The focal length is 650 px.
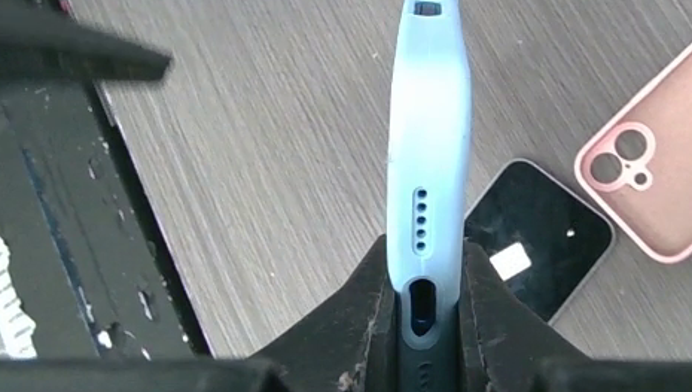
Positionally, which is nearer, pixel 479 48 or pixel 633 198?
pixel 633 198

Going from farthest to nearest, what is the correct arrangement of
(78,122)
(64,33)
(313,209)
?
(78,122) > (313,209) > (64,33)

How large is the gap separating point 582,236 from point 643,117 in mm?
70

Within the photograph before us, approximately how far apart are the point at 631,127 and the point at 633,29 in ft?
0.178

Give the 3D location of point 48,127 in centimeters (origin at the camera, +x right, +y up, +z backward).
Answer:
(-19.9, 4.7, -46.9)

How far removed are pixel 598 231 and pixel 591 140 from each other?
47 mm

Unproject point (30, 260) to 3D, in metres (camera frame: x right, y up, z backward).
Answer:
(-0.207, -0.042, -0.463)

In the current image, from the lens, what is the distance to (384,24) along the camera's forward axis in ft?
1.247

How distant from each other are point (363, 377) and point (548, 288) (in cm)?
27.4

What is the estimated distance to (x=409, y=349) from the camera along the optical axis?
106mm

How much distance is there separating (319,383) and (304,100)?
336mm

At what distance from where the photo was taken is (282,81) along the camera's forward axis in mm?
404

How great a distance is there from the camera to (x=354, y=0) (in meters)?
0.388

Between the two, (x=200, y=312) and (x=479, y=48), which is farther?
(x=200, y=312)

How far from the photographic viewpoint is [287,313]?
15.45 inches

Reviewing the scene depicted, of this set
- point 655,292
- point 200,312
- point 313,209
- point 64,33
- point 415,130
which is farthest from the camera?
point 200,312

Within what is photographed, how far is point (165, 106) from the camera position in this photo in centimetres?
43.6

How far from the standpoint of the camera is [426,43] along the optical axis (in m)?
0.101

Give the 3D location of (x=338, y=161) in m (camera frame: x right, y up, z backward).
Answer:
(-0.003, 0.020, -0.386)

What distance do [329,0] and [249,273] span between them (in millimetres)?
173

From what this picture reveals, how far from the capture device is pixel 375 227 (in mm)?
374

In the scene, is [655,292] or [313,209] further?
[313,209]

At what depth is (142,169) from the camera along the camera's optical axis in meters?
0.439
